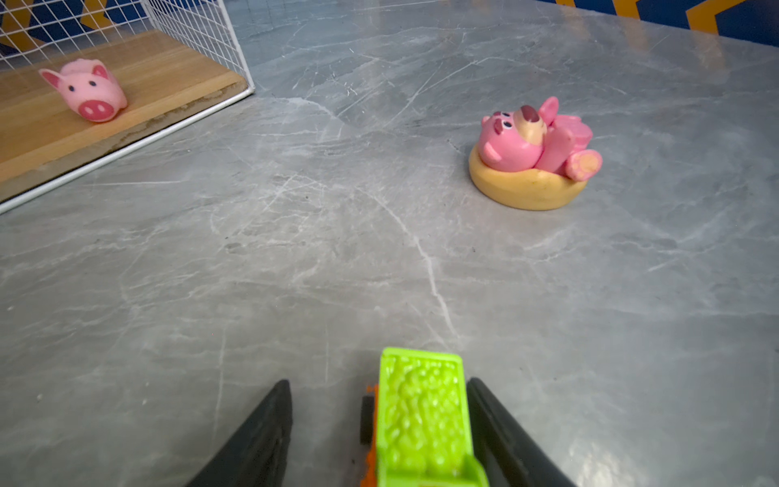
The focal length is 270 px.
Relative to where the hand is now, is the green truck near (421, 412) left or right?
Right

